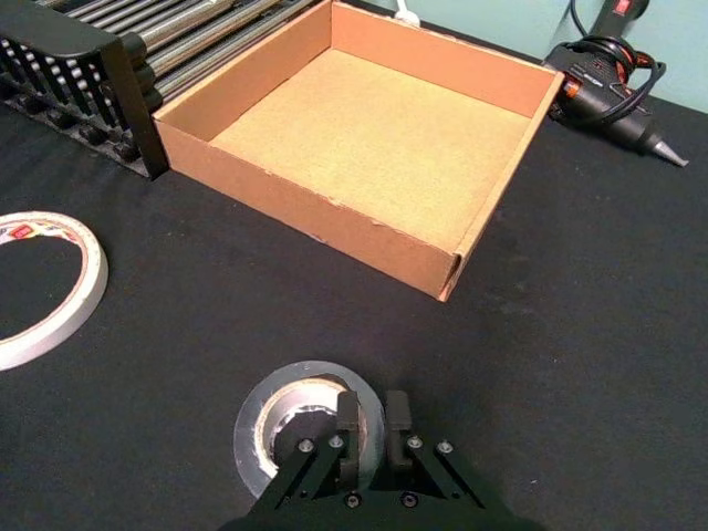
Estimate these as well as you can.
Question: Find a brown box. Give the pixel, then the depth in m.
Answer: (332, 227), 0.236 m

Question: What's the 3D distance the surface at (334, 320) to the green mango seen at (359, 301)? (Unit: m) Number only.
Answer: Not in view.

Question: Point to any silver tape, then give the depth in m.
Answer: (290, 426), 0.185 m

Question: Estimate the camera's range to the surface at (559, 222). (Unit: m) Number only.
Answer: 0.274

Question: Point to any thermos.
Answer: Thermos not visible.

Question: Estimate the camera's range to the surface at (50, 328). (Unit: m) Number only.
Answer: 0.202

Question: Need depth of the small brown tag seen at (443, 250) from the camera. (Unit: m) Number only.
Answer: Small brown tag not visible.

